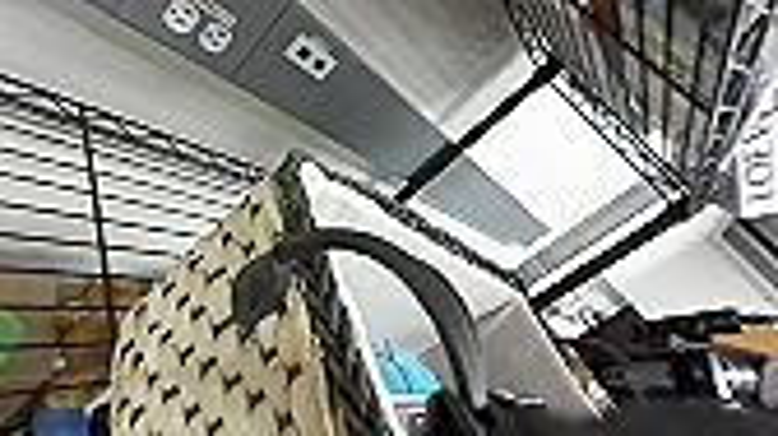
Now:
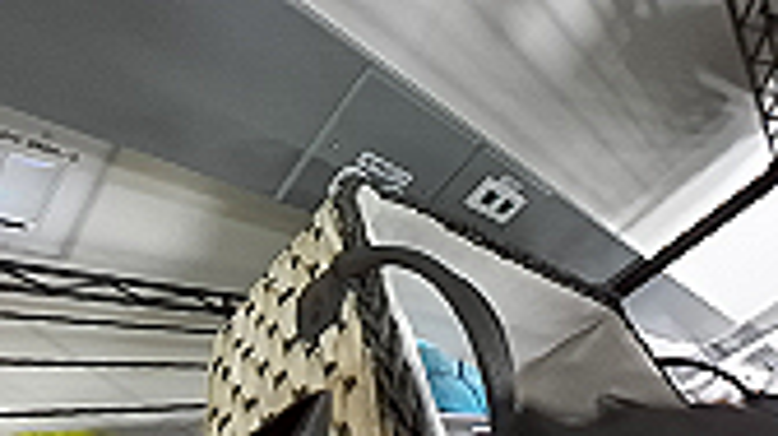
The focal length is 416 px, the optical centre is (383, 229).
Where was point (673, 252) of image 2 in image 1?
[472, 137]
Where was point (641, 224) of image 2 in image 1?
[453, 118]
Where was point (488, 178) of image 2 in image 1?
[301, 34]
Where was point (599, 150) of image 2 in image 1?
[406, 39]
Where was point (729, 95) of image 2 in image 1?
[499, 8]
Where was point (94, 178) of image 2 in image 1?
out of view
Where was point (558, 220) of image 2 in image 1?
[369, 89]
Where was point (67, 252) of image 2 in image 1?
out of view
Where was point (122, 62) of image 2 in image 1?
out of view
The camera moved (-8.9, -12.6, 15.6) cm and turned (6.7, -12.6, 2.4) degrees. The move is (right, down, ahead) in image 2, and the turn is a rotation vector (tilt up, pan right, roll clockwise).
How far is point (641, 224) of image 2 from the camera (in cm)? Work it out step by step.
In image 1: (453, 118)
Lens distortion: small
Corrected for the turn = (453, 118) rotated by (-6.7, 12.6, -2.4) degrees = (545, 159)
Parallax in x = 545 − 641 = -96 px
Pixels from centre = 545 − 383 = 162 px
Depth = (focal length × move right − pixels from centre × move ahead) ÷ parallax = (416 × (-8.9) − 162 × 15.6) ÷ (-96) = (-3702.4 − 2527.2) ÷ (-96) = -6229.6 ÷ (-96) = 64.9 cm
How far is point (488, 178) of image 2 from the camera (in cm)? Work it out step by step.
In image 1: (301, 34)
Lens distortion: small
Corrected for the turn = (301, 34) rotated by (-6.7, 12.6, -2.4) degrees = (389, 95)
Parallax in x = 389 − 488 = -99 px
Pixels from centre = 389 − 383 = 6 px
Depth = (focal length × move right − pixels from centre × move ahead) ÷ parallax = (416 × (-8.9) − 6 × 15.6) ÷ (-99) = (-3702.4 − 93.6) ÷ (-99) = -3796 ÷ (-99) = 38.3 cm
